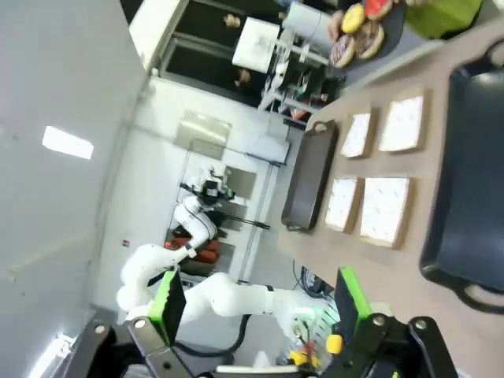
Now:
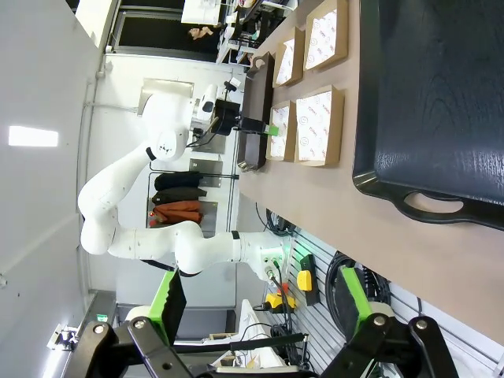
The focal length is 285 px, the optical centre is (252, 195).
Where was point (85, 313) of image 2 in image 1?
[83, 327]
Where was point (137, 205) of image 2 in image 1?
[156, 232]
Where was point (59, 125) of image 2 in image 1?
[95, 138]
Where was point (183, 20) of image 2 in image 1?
[234, 61]
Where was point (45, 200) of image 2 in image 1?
[67, 209]
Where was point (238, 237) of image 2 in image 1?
[272, 291]
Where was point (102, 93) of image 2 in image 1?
[141, 115]
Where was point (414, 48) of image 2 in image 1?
[492, 158]
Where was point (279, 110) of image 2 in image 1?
[340, 181]
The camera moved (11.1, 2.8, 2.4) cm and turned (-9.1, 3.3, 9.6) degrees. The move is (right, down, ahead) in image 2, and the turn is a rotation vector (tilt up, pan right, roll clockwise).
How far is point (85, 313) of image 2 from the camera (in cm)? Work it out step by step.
Match in image 1: (83, 327)
Lens distortion: too large to triangulate
Depth ≈ 366.7 cm
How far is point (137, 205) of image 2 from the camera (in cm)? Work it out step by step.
Match in image 1: (156, 232)
Lens distortion: too large to triangulate
Depth ≈ 408.0 cm
